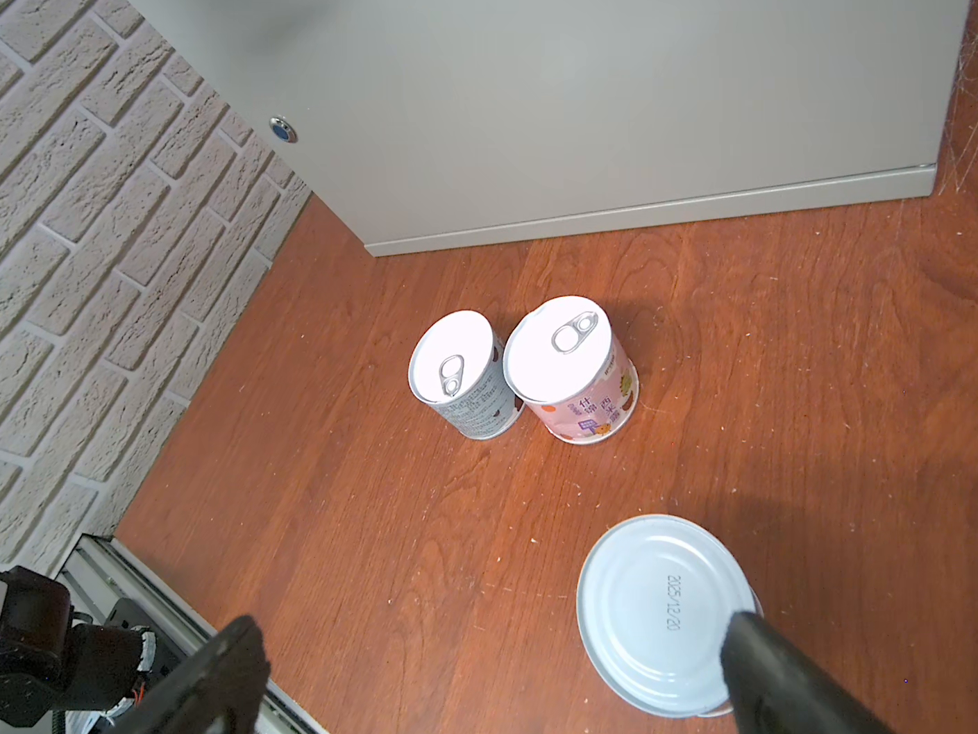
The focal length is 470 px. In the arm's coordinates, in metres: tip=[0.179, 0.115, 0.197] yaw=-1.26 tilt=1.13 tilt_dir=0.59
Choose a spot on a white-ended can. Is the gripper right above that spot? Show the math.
White-ended can: at (663, 609)
Where the gripper would land: (655, 673)
Offset right in the image ≈ 0.007 m
Offset up in the image ≈ 0.022 m
Image right, in the arm's axes = (cos(yaw), sin(yaw)) = (cos(-1.26), sin(-1.26)) = (0.306, -0.952)
Image up, in the arm's axes = (-sin(yaw), cos(yaw)) = (0.952, 0.306)
Move = offset right × image right + offset up × image up = 0.007 × (0.306, -0.952) + 0.022 × (0.952, 0.306) = (0.023, 0.000) m
Target = tip + move = (0.179, 0.115) + (0.023, 0.000) = (0.202, 0.115) m
Length of the move = √(0.023² + 0.000²) = 0.023 m
Lined up (within 0.02 m)? 0.023 ≥ 0.02, so no
